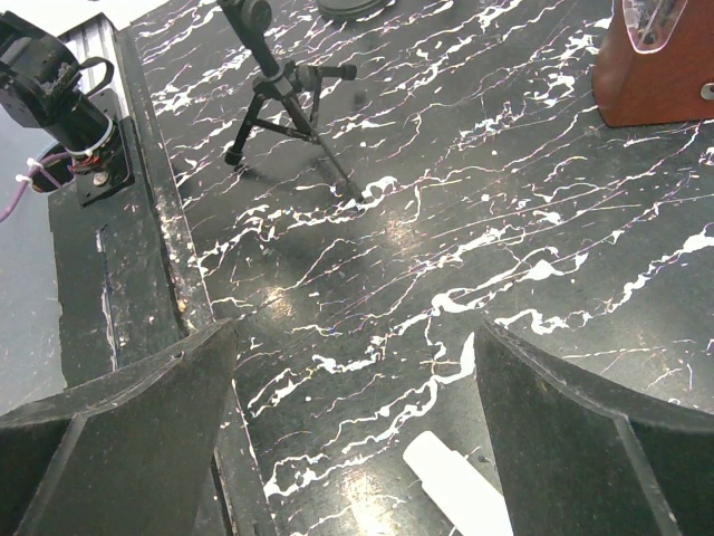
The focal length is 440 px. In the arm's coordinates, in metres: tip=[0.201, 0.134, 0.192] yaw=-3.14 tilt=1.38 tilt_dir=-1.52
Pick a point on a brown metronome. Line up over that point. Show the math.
Brown metronome: pixel (653, 77)
Spot straight below the gripper: (419, 426)
Error right in the picture ≈ 0.198 m
Error up in the picture ≈ 0.232 m
Picture right, in the arm's axes = (cos(yaw), sin(yaw)) = (cos(-3.14), sin(-3.14)) = (-1.000, -0.002)
Picture up, in the arm's axes = (-sin(yaw), cos(yaw)) = (0.002, -1.000)
Move = error right × picture right + error up × picture up = 0.198 × (-1.000, -0.002) + 0.232 × (0.002, -1.000) = (-0.198, -0.232) m
New position = tip + move = (0.201, 0.134) + (-0.198, -0.232) = (0.003, -0.098) m
Length of the move = √((-0.198)² + (-0.232)²) = 0.305 m
Lined up already (within 0.02 m)? 0.305 ≥ 0.02, so no
